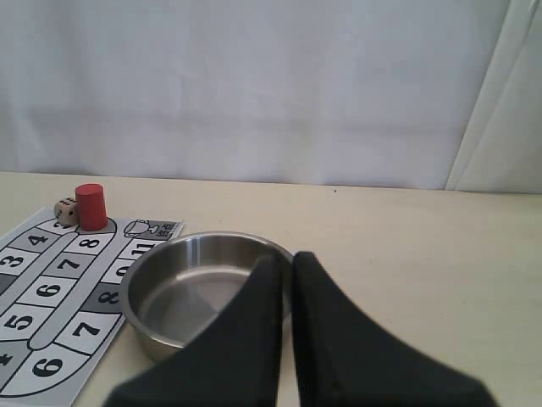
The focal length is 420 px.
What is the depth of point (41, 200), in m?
0.630
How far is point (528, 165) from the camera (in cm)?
72.8
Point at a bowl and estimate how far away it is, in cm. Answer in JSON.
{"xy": [178, 287], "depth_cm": 45.9}
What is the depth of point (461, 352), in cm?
40.1
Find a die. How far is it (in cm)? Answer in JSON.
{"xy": [66, 207], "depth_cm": 55.8}
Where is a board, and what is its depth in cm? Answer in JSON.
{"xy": [61, 271], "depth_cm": 48.0}
